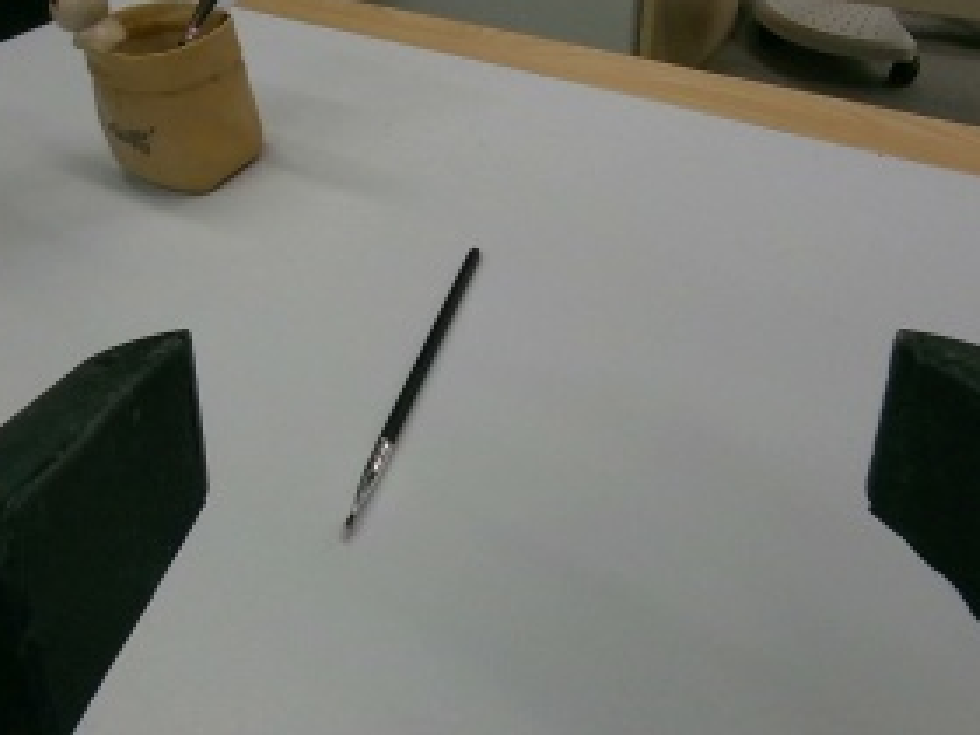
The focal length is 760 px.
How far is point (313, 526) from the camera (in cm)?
24.5
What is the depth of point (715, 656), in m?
0.206
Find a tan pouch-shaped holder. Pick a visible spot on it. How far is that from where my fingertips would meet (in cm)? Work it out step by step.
Where the fingertips would meet: pixel (527, 358), depth: about 11.2 cm
Tan pouch-shaped holder: pixel (176, 106), depth: about 36.8 cm
Forward = object depth - fingertip depth = 36.8 - 11.2 = 25.6 cm
Right of the fingertips: about -15.0 cm
Down from the fingertips: about -10.7 cm
Distance = sqrt(forward^2 + right^2 + down^2) = sqrt(25.6^2 + (-15.0)^2 + (-10.7)^2) = 31.5 cm
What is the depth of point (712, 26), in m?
1.824
